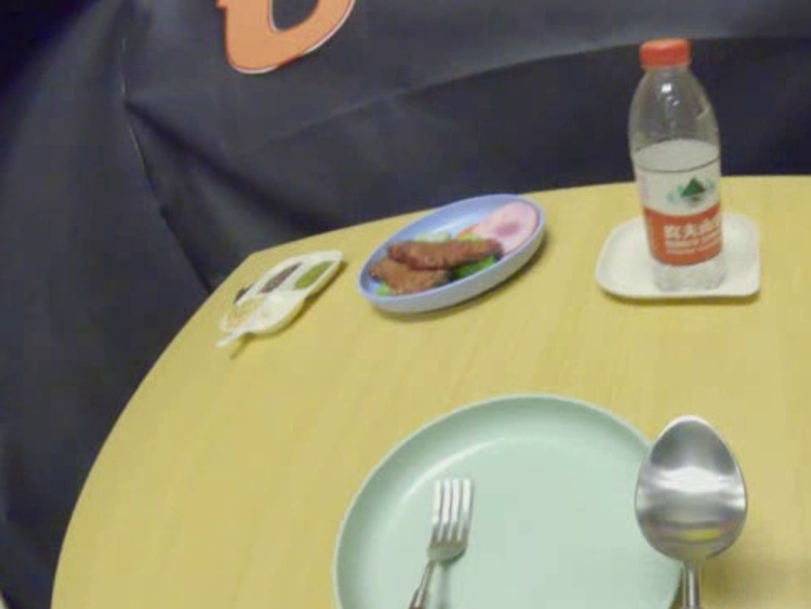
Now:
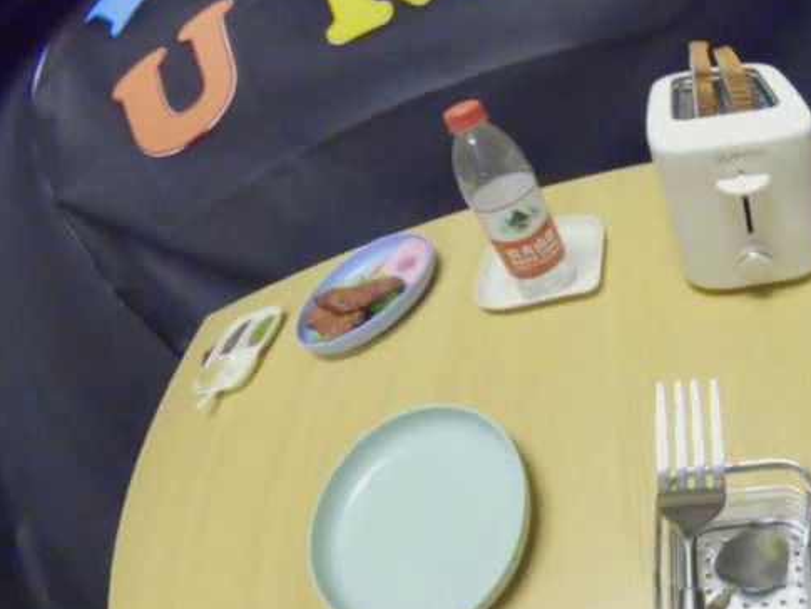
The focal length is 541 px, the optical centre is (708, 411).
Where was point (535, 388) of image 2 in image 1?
[677, 397]
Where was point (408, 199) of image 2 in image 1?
[504, 170]
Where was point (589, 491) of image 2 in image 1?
[752, 536]
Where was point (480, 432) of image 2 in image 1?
[612, 437]
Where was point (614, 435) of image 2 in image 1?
[784, 470]
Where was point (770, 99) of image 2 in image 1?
out of view
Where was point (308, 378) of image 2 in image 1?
[364, 336]
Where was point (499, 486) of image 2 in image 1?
[627, 513]
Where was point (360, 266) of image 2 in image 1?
[449, 223]
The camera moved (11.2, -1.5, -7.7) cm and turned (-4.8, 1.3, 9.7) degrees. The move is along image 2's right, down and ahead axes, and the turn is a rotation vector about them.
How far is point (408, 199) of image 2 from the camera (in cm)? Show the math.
Match in image 1: (504, 170)
Lens distortion: too large to triangulate
Depth ≈ 73.1 cm
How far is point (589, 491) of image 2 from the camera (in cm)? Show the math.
Match in image 1: (752, 536)
Lens distortion: too large to triangulate
Depth ≈ 37.1 cm
